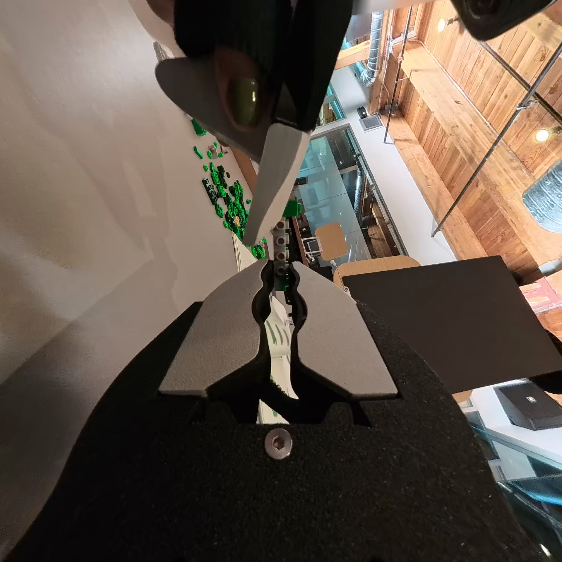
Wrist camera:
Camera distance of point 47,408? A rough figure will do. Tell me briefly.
Point 47,408 has a depth from the camera of 9 cm.
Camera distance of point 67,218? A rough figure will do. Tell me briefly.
Point 67,218 has a depth from the camera of 11 cm.
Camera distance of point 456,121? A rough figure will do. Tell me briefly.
Point 456,121 has a depth from the camera of 323 cm.
